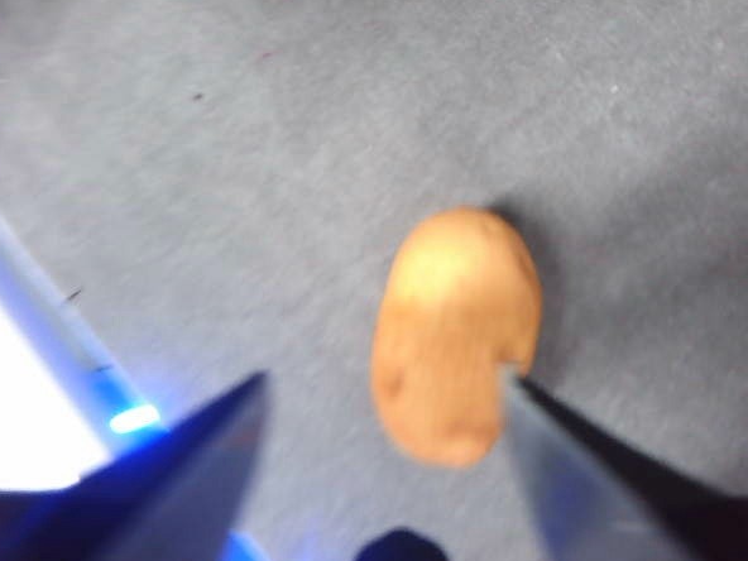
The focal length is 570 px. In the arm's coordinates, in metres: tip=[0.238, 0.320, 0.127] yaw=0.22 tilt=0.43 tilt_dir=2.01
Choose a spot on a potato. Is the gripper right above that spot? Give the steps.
Potato: pixel (458, 332)
Where the gripper would land: (409, 357)
Gap right in the picture ≈ 0.016 m
Gap up in the picture ≈ 0.009 m
Picture right, in the arm's axes = (cos(yaw), sin(yaw)) = (cos(0.22), sin(0.22)) = (0.976, 0.218)
Picture up, in the arm's axes = (-sin(yaw), cos(yaw)) = (-0.218, 0.976)
Move = gap right * picture right + gap up * picture up = 0.016 * (0.976, 0.218) + 0.009 * (-0.218, 0.976) = (0.014, 0.012) m
Goal = tip + move = (0.238, 0.320) + (0.014, 0.012) = (0.252, 0.332) m
Length of the move = sqrt(0.014^2 + 0.012^2) = 0.018 m
Lined up (within 0.02 m)? 0.018 < 0.02, so yes
